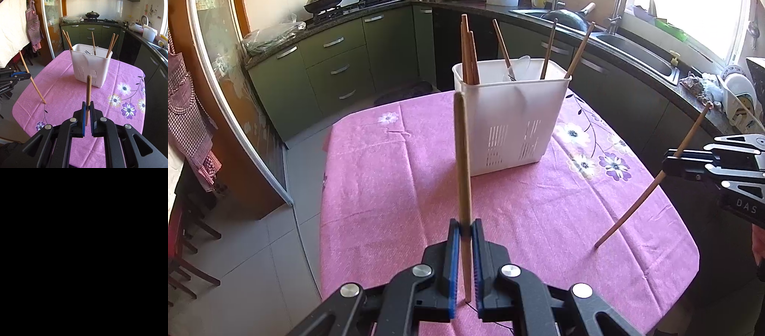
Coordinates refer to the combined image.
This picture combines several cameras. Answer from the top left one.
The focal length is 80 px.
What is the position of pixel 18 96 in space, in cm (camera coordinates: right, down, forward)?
(-129.3, 23.8, 116.9)

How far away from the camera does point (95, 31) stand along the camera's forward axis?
1433 millimetres

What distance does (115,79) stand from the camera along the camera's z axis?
1.241ft

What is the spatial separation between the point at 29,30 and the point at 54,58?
2.426 ft

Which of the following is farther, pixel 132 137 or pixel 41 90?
pixel 41 90

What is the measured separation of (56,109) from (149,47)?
3.147 feet

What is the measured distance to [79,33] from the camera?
149.9 cm

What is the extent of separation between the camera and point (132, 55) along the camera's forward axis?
37.95 inches

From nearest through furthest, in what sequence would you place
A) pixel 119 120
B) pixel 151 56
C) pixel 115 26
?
1. pixel 119 120
2. pixel 151 56
3. pixel 115 26

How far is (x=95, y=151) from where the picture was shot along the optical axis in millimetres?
187

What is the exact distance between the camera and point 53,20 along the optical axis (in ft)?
3.478

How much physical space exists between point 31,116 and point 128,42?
1.485m

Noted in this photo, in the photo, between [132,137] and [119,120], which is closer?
[132,137]

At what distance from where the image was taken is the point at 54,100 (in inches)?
12.47

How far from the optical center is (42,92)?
1.133 feet

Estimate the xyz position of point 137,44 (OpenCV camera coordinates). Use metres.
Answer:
(0.707, -0.538, 0.791)

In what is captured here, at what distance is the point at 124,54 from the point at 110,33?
1.927 feet

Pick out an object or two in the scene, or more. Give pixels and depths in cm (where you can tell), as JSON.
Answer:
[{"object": "wok", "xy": [92, 15]}, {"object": "checked apron", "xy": [34, 28], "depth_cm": 84.2}, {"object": "wooden chopstick", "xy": [34, 83]}, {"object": "white slotted utensil holder", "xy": [91, 65], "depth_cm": 27.1}]
